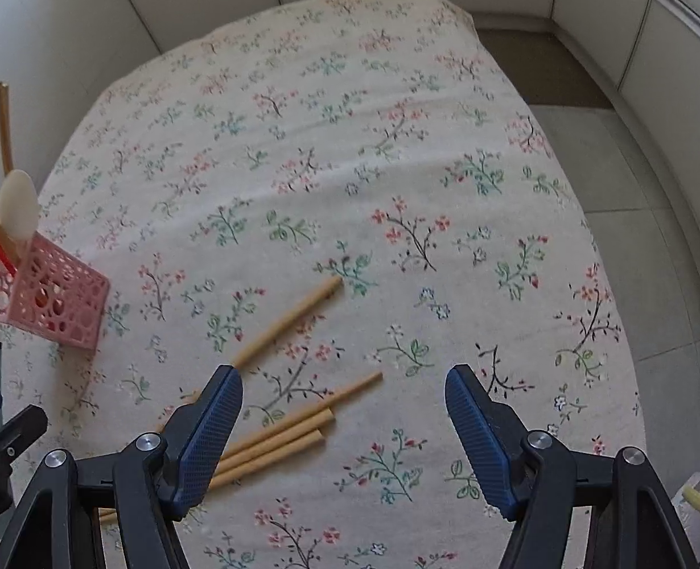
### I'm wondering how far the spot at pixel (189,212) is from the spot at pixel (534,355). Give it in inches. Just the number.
11.5

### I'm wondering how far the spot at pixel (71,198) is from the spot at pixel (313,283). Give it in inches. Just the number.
14.2

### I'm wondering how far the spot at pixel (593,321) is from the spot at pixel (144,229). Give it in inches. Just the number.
14.7

